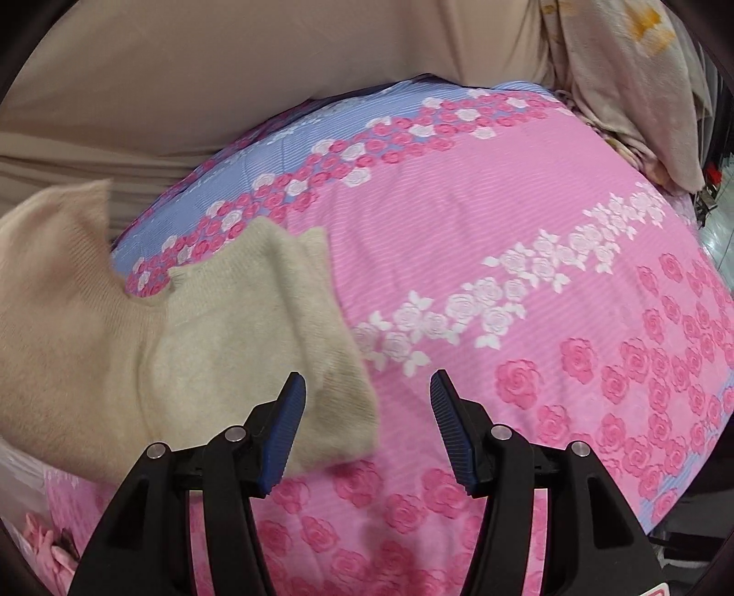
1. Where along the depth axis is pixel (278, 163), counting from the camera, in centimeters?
38.8 centimeters.
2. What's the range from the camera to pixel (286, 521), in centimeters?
17.6 centimeters.
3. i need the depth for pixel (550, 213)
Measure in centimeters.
24.3 centimeters.
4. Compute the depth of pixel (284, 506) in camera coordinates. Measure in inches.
7.2 inches.
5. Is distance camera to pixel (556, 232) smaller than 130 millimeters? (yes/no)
No.
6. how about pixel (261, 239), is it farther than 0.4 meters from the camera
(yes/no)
No.
